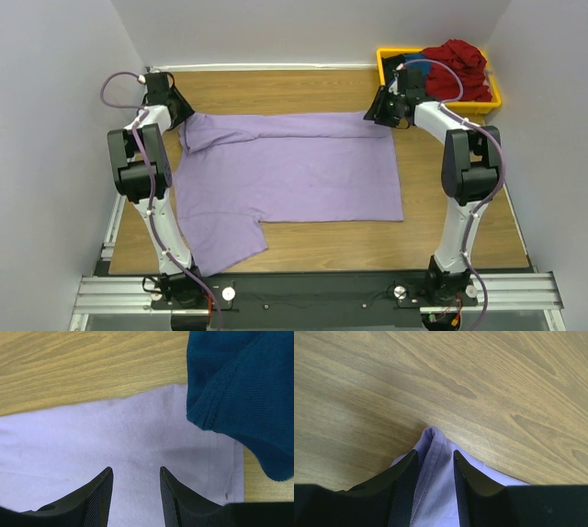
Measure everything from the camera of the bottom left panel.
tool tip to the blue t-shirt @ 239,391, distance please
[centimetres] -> 10.0 cm from the fingertips.
